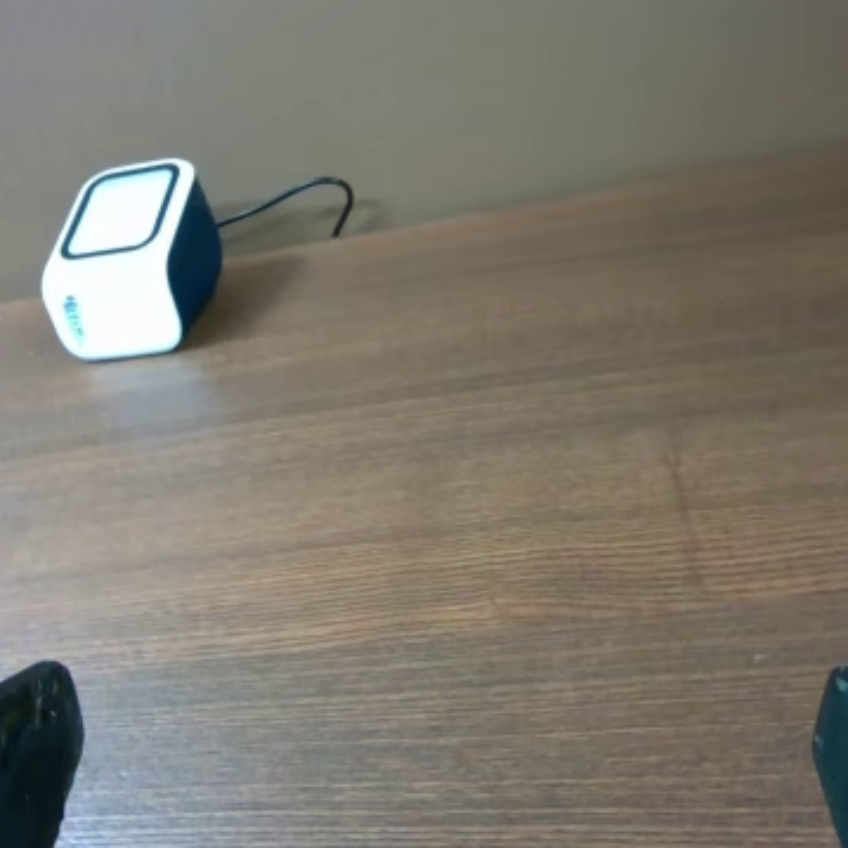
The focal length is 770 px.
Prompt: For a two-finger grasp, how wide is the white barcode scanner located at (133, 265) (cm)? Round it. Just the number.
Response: 11

